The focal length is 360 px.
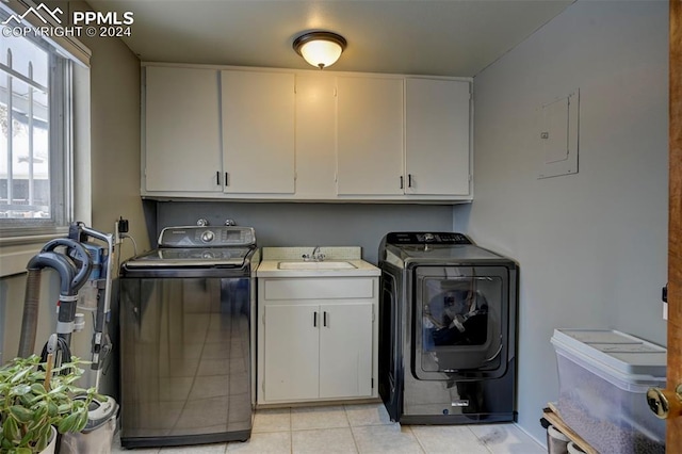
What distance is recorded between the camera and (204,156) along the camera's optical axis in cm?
249

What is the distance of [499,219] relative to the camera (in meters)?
2.40

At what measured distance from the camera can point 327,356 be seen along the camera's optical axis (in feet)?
7.74

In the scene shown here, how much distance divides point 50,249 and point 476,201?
2.50m

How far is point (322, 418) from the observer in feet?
7.52

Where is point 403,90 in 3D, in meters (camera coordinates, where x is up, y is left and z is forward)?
(0.99, -0.45, 2.63)

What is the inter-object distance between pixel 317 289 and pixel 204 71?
165cm

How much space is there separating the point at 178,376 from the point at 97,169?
1155 millimetres

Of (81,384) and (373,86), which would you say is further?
(373,86)

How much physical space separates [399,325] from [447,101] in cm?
165

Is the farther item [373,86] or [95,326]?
[373,86]

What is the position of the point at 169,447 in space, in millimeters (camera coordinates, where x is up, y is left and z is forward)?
(-1201, 934, 1987)

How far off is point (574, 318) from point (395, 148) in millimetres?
1532

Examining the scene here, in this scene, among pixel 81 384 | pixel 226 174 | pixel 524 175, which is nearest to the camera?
pixel 81 384

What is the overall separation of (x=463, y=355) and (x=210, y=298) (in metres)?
1.50

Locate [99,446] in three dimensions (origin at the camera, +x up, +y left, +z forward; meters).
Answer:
(-0.72, 0.79, 1.20)

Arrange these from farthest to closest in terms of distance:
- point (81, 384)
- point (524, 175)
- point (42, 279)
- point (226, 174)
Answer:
point (226, 174) > point (524, 175) > point (81, 384) > point (42, 279)

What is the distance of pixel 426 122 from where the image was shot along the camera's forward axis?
2666mm

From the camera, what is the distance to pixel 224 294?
6.46 ft

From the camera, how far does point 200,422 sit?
199 centimetres

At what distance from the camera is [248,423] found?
2.02 m

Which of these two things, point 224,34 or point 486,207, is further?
point 486,207

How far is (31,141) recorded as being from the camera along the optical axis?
4.92 feet
